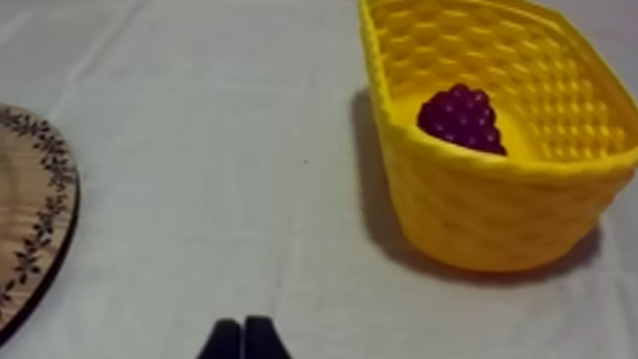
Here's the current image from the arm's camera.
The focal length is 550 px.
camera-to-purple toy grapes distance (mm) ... 352
